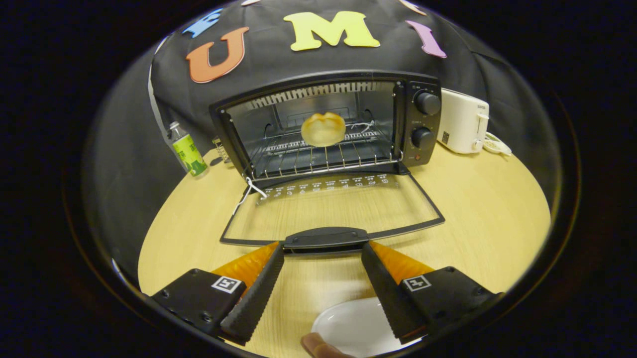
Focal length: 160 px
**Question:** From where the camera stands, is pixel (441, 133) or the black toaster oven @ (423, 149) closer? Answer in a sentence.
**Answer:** Of pixel (441, 133) and the black toaster oven @ (423, 149), nearest the camera position is the black toaster oven @ (423, 149).

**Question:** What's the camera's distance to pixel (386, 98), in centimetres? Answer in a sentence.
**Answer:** From where the picture was taken, pixel (386, 98) is about 19.8 cm away.

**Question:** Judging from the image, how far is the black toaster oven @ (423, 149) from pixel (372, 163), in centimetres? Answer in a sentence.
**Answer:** Measured in 3D, the distance from the black toaster oven @ (423, 149) to pixel (372, 163) is 8.8 cm.

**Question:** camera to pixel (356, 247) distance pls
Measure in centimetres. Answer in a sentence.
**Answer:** Looking through the camera, pixel (356, 247) is about 14.4 cm away.

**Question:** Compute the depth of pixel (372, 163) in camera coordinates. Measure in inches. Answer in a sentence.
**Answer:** In this image, the depth of pixel (372, 163) is roughly 9.5 in.

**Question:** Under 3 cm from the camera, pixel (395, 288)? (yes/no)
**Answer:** No

